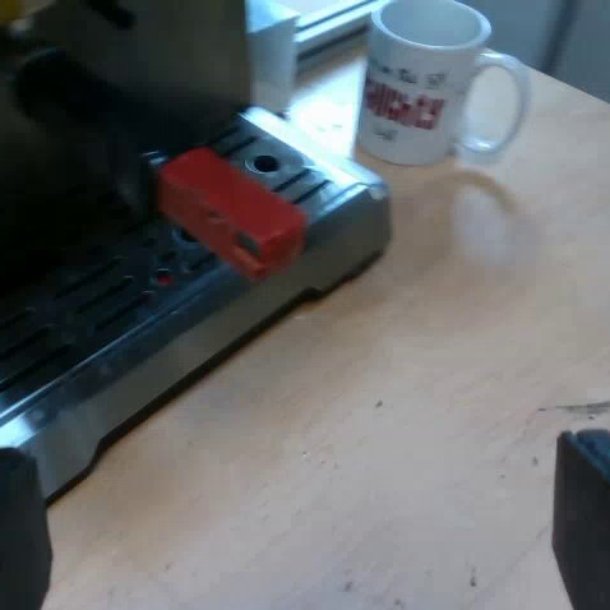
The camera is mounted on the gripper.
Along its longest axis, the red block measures two inches.
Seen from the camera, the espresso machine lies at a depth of sixteen inches.
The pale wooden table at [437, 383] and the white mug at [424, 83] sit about nine inches from each other.
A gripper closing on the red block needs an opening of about one inch.
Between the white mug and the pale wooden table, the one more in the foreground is the pale wooden table.
